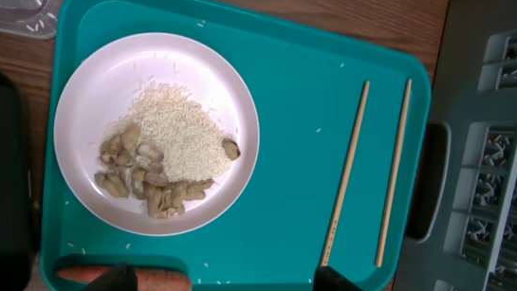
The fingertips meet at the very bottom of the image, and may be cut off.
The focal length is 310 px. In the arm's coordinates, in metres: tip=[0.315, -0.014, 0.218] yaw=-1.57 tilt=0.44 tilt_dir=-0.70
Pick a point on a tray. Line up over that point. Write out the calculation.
Tray: pixel (249, 257)
Where the gripper would land: (161, 178)
Offset right in the picture ≈ 0.097 m
Offset up in the picture ≈ -0.097 m
Picture right, in the arm's axes = (cos(yaw), sin(yaw)) = (cos(-1.57), sin(-1.57)) = (0.001, -1.000)
Picture up, in the arm's axes = (-sin(yaw), cos(yaw)) = (1.000, 0.001)
Move = offset right × picture right + offset up × picture up = 0.097 × (0.001, -1.000) + (-0.097) × (1.000, 0.001) = (-0.097, -0.097) m
Target = tip + move = (0.315, -0.014) + (-0.097, -0.097) = (0.218, -0.111) m
Length of the move = √((-0.097)² + (-0.097)²) = 0.137 m
Lined up before the move (within 0.02 m)? 0.137 ≥ 0.02, so no
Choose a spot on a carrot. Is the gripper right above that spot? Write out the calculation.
Carrot: pixel (166, 285)
Where the gripper would land: (161, 178)
Offset right in the picture ≈ 0.003 m
Offset up in the picture ≈ -0.108 m
Picture right, in the arm's axes = (cos(yaw), sin(yaw)) = (cos(-1.57), sin(-1.57)) = (0.001, -1.000)
Picture up, in the arm's axes = (-sin(yaw), cos(yaw)) = (1.000, 0.001)
Move = offset right × picture right + offset up × picture up = 0.003 × (0.001, -1.000) + (-0.108) × (1.000, 0.001) = (-0.108, -0.003) m
Target = tip + move = (0.315, -0.014) + (-0.108, -0.003) = (0.207, -0.017) m
Length of the move = √((-0.108)² + (-0.003)²) = 0.108 m
Lined up (within 0.02 m)? 0.108 ≥ 0.02, so no
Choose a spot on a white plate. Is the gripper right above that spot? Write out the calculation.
White plate: pixel (162, 58)
Where the gripper would land: (161, 178)
Offset right in the picture ≈ 0.003 m
Offset up in the picture ≈ 0.111 m
Picture right, in the arm's axes = (cos(yaw), sin(yaw)) = (cos(-1.57), sin(-1.57)) = (0.001, -1.000)
Picture up, in the arm's axes = (-sin(yaw), cos(yaw)) = (1.000, 0.001)
Move = offset right × picture right + offset up × picture up = 0.003 × (0.001, -1.000) + 0.111 × (1.000, 0.001) = (0.111, -0.003) m
Target = tip + move = (0.315, -0.014) + (0.111, -0.003) = (0.426, -0.017) m
Length of the move = √(0.111² + (-0.003)²) = 0.111 m
Lined up (within 0.02 m)? 0.111 ≥ 0.02, so no
